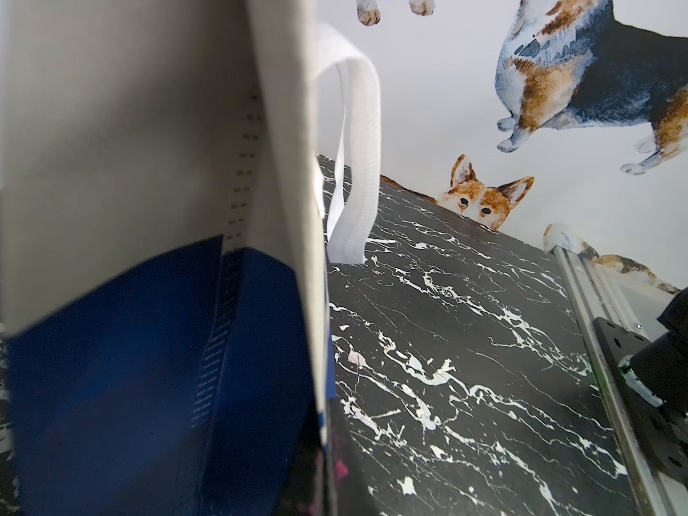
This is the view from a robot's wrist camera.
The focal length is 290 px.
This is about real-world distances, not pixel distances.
The point at (435, 219) to the point at (448, 407), how far? Tell me briefly. Roughly 0.353 metres.
The point at (295, 471) to the point at (413, 302), how far? Tell me briefly. Roughly 0.315 metres.
The point at (457, 447) to the point at (402, 270), how far? Tell me briefly. Roughly 0.206 metres.
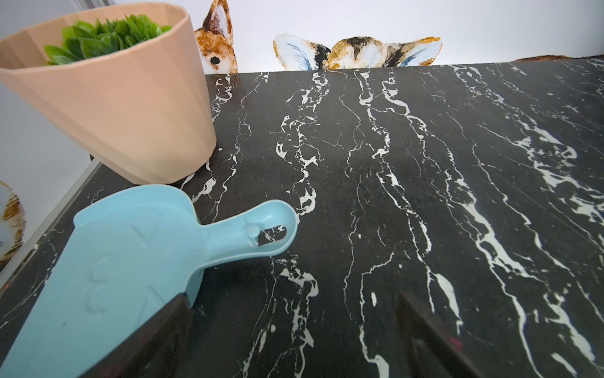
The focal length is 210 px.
The light blue scoop @ (131, 261) to the point at (402, 73), how far? Tell me briefly. Roughly 0.408 metres.
The point at (323, 196) to the point at (87, 311), how far? Tell me briefly. Roughly 0.189 metres.
The point at (86, 257) to the point at (357, 49), how far? Tell me briefly. Roughly 0.431 metres.
